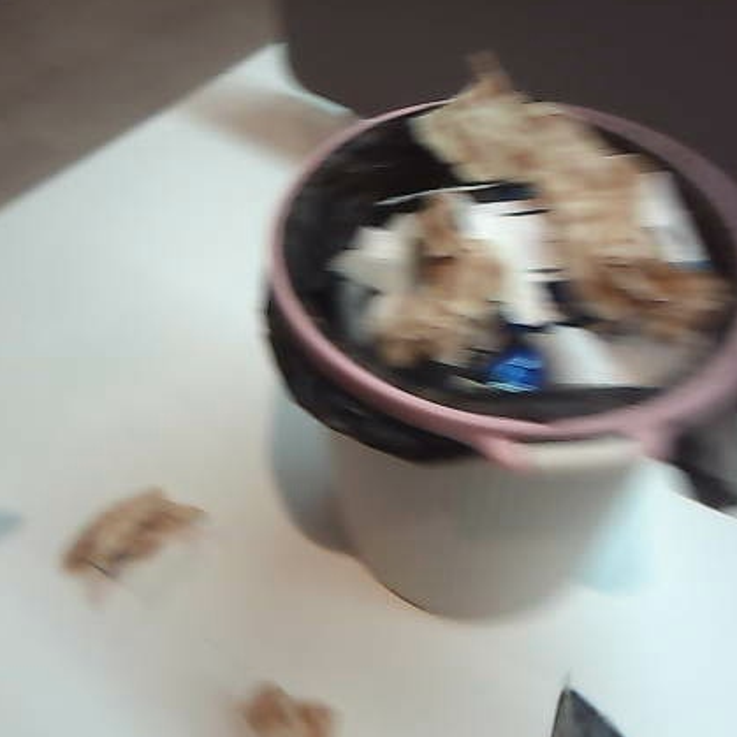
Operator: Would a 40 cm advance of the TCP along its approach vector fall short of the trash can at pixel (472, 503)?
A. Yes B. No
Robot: B
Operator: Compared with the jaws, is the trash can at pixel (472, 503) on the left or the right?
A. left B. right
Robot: B
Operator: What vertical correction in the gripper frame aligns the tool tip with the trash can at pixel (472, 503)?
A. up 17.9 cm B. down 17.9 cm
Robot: B
